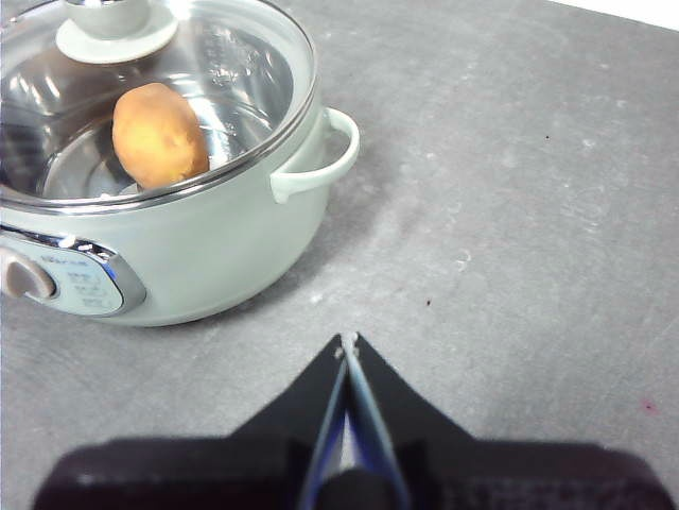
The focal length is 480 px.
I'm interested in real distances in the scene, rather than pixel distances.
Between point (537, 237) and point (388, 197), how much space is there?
0.430 feet

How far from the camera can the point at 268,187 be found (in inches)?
11.12

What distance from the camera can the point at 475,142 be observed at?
1.563 ft

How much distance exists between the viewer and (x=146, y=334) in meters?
0.349

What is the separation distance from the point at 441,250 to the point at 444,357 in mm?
96

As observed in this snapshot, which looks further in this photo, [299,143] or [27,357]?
[27,357]

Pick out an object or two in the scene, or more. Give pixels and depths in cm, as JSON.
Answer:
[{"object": "grey counter", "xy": [509, 213], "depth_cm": 42.0}]

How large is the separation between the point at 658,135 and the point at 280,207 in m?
0.409

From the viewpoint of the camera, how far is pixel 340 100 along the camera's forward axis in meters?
0.518

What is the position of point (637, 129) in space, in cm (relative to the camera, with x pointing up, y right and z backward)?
(12.6, 29.4, -48.8)

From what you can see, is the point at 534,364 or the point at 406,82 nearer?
the point at 534,364

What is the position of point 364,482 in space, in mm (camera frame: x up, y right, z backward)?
(-44, 3, -93)

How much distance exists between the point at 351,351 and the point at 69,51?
0.981ft

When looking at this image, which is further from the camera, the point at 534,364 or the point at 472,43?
the point at 472,43

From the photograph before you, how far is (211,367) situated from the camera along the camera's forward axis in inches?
13.14

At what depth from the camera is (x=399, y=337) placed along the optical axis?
348 millimetres

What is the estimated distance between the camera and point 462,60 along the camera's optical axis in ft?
1.852

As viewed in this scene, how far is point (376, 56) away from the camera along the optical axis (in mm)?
570
